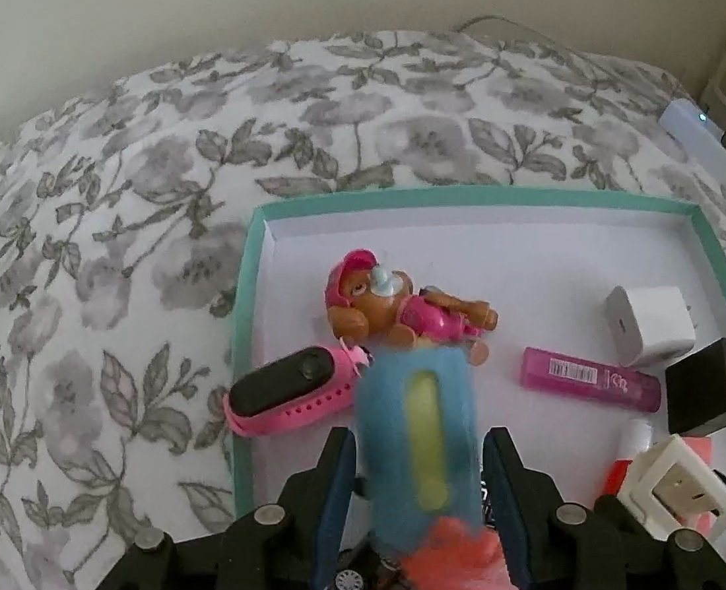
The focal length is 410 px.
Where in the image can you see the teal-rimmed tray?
[484,198]

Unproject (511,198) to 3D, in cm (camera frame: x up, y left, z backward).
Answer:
(5.7, -8.3, -21.6)

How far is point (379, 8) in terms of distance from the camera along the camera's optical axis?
37.4cm

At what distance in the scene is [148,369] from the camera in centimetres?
20.6

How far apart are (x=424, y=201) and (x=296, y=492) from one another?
17.4 cm

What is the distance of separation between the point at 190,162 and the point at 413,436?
0.273 metres

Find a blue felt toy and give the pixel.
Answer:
(418, 437)

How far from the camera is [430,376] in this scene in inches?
4.34

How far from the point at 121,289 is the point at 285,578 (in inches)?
9.19

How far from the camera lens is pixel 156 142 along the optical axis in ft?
1.000

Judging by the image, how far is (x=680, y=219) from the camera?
216 millimetres

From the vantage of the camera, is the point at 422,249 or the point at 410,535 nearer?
the point at 410,535

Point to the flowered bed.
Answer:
[55, 292]

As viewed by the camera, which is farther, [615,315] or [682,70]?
[682,70]

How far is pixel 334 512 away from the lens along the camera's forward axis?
81 mm

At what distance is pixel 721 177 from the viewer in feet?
0.834

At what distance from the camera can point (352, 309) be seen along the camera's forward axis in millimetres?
174

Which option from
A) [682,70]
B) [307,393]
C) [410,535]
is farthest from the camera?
[682,70]

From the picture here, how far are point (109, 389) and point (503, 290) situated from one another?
0.234 metres

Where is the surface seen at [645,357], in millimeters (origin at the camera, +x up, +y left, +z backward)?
(-29, -141, -166)
